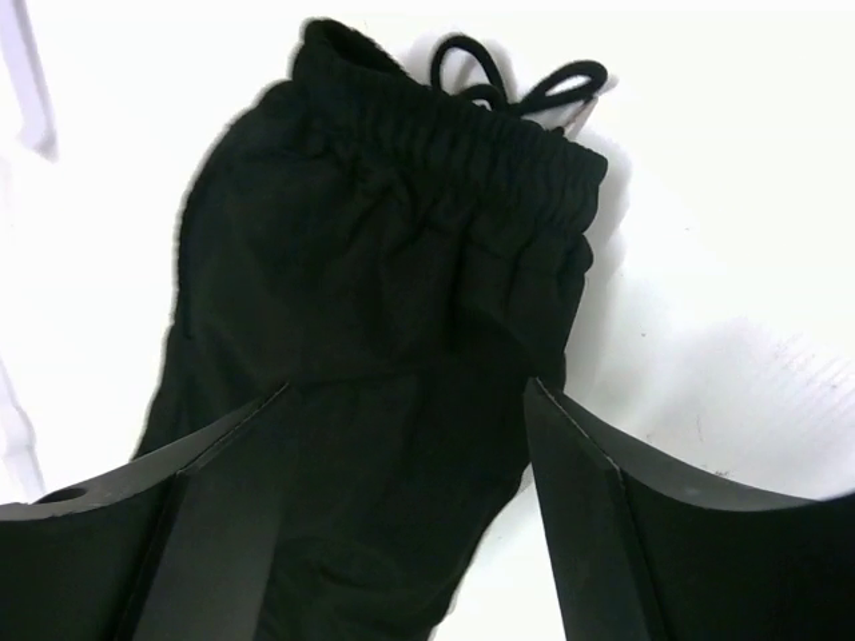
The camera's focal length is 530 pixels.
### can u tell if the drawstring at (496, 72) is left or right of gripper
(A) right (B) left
(A) right

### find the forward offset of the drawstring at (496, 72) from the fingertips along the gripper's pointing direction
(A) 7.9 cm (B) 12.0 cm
(B) 12.0 cm

